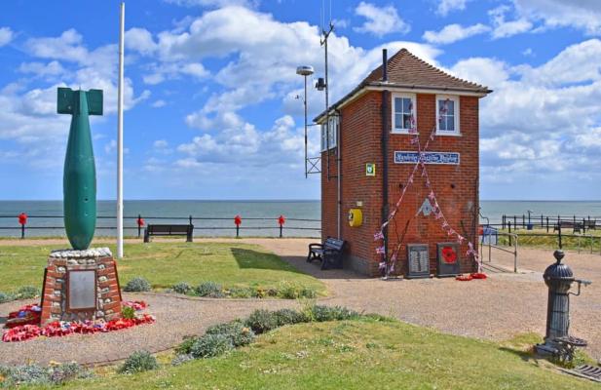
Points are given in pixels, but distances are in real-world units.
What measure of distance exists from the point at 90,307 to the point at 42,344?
1027 millimetres

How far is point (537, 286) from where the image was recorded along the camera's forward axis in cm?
1201

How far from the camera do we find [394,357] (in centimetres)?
572

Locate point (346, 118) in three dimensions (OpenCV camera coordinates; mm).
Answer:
(1344, -2244, 15695)

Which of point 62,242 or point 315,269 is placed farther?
point 62,242

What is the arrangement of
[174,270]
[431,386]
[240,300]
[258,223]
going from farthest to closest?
[258,223], [174,270], [240,300], [431,386]

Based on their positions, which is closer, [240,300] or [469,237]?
[240,300]

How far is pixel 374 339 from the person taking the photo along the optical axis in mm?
6469

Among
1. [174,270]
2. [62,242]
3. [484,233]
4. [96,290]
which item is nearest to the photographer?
[96,290]

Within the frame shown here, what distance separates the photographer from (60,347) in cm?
707

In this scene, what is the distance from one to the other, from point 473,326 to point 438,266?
5.40 metres

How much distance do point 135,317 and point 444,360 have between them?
4.92 metres

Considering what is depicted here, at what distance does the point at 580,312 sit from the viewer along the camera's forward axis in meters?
9.31

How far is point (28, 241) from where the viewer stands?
22453 mm

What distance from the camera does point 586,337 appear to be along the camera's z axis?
305 inches

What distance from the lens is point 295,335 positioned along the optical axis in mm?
6715

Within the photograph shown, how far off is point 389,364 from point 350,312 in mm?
2599

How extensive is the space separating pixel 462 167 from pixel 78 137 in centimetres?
968

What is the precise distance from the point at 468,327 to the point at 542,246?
16.6 m

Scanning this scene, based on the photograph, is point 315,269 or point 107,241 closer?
point 315,269

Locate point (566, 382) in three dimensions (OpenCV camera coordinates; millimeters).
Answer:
(2692, 1898, 5414)

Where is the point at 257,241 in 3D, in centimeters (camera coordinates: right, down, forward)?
(-194, 210, 2425)

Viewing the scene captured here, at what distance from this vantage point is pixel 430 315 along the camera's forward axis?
905 cm
